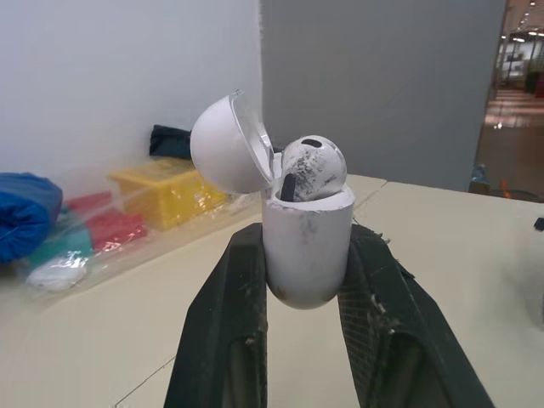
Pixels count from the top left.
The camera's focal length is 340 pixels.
Where along the depth axis is the spot at pixel (309,82), counting from the camera? Tell me briefly.
Answer:
About 84.4 centimeters from the camera.
Is the spot at pixel (498,297) more in the foreground than the case near (308,251)? Write 1 for yes and 0 for no.
Answer:
0
Along the viewing direction, how far away is the spot at pixel (309,42)? Tell me briefly.
Answer:
Somewhere near 81.6 centimeters.
Depth reading at the spot at pixel (179,220)? Tell me briefly.
Answer:
Estimated at 49.8 centimeters.
If you measured straight from the case near (308,251) to the spot at pixel (237,165) with a ruler, what would you get? Answer in a sentence.
Answer:
My estimate is 2.3 centimeters.
whats closer to the camera the spot at pixel (237,165) or the spot at pixel (267,64)
Answer in a sentence.
Answer:
That's the spot at pixel (237,165).
How far away does the spot at pixel (20,297) sit from the point where this was shot? Tell me briefly.
Answer:
34.5 centimeters.
